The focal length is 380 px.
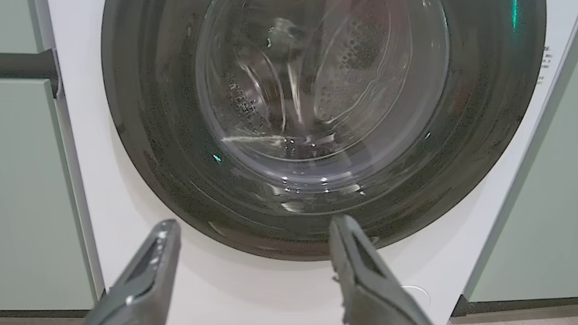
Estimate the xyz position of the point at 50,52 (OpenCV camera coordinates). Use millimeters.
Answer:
(-262, -122, 405)

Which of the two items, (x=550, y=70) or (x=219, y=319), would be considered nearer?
(x=550, y=70)

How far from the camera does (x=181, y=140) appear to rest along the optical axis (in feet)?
1.478

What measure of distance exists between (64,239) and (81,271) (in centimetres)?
6.5

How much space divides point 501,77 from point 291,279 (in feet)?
1.299

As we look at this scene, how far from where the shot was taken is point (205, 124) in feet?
1.523

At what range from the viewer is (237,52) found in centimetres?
45.1

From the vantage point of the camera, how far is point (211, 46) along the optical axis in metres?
0.430

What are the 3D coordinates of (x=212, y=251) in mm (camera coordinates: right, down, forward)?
(-112, 131, 547)

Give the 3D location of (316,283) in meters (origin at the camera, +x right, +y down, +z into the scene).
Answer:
(0.044, 0.194, 0.605)

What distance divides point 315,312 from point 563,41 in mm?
521

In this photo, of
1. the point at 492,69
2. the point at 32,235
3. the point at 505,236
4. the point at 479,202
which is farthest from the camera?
the point at 505,236

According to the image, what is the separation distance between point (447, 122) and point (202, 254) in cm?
37.5

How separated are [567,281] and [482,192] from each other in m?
0.335

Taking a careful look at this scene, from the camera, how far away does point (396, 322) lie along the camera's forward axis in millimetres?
72

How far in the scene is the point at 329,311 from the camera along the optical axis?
64.0 cm

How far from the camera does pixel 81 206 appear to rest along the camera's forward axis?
0.498m

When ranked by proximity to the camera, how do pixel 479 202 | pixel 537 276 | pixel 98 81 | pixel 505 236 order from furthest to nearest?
pixel 537 276 > pixel 505 236 > pixel 479 202 > pixel 98 81

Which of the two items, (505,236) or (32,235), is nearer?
(32,235)

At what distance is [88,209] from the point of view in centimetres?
49.7

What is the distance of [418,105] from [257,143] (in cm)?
21.1

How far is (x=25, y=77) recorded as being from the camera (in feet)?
1.362
